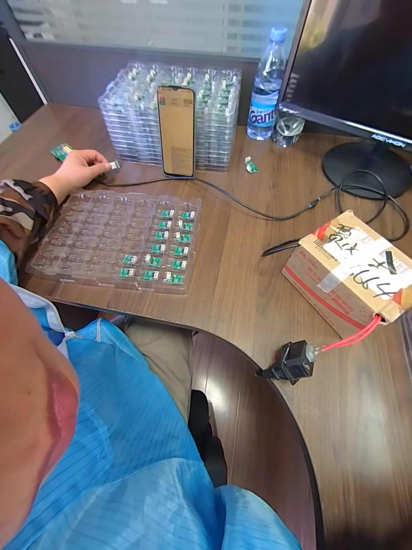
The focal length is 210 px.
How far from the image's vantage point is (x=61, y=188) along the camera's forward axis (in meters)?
0.433

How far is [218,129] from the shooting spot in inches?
17.07

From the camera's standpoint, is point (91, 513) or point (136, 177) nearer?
point (91, 513)

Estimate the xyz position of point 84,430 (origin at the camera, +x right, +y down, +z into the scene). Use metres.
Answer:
(-0.087, 0.112, 0.152)

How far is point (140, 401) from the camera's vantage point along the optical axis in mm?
256

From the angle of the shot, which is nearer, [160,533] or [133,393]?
[160,533]

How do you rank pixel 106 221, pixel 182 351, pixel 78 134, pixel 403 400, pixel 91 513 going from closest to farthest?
pixel 91 513, pixel 403 400, pixel 106 221, pixel 182 351, pixel 78 134

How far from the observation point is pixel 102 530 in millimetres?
127

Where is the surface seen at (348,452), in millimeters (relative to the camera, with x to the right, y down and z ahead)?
(178, 220, 263)

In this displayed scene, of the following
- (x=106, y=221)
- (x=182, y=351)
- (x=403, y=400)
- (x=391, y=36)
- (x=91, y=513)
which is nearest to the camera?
(x=91, y=513)

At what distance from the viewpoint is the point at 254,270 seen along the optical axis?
38.3 cm

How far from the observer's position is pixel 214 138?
0.449 meters

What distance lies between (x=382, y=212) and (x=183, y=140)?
440 millimetres

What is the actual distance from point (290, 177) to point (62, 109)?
2.167 feet

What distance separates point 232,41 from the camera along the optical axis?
47.8cm

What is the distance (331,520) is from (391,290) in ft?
0.875

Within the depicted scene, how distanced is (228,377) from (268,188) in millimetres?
857

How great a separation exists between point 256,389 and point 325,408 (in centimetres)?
75.2

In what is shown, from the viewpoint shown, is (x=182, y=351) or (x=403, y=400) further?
(x=182, y=351)

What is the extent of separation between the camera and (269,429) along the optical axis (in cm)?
85.1

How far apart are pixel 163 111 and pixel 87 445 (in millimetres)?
509

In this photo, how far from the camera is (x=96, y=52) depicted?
49.2 centimetres

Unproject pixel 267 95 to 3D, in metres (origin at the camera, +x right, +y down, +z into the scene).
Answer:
(0.144, -0.417, 0.493)
